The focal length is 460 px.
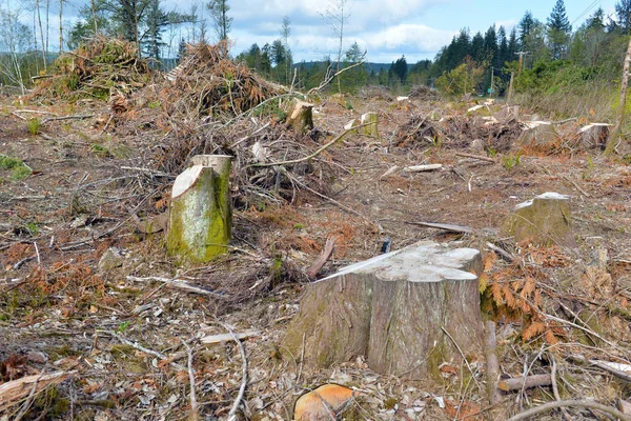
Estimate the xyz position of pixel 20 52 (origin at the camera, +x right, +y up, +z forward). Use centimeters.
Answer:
(-1555, 834, 2445)

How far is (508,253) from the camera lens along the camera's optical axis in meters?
4.13

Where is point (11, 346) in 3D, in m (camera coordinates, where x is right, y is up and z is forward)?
(-1.65, -0.74, 2.52)

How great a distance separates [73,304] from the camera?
3.38m

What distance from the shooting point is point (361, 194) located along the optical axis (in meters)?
7.11

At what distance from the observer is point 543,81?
851 inches

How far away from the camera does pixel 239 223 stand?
5078mm

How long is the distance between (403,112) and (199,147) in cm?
1041

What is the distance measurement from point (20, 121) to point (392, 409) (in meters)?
10.3

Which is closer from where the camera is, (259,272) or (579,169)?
(259,272)

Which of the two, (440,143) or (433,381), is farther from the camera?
(440,143)

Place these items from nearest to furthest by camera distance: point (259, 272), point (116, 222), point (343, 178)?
point (259, 272) < point (116, 222) < point (343, 178)

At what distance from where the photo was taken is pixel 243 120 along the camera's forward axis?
7723 mm

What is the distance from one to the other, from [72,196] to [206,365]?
11.7 ft

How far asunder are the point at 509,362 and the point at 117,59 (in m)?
12.2

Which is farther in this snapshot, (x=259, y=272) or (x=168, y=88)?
(x=168, y=88)

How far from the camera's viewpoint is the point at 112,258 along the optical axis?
4.11 m

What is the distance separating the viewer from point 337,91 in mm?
24031

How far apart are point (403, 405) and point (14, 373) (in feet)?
6.16

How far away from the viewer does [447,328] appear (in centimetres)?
247

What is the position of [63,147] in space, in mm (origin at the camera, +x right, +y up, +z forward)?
(-4446, 1105, 8188)

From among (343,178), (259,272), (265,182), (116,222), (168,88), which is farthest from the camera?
(168,88)

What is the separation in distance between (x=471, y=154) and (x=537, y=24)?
49684mm
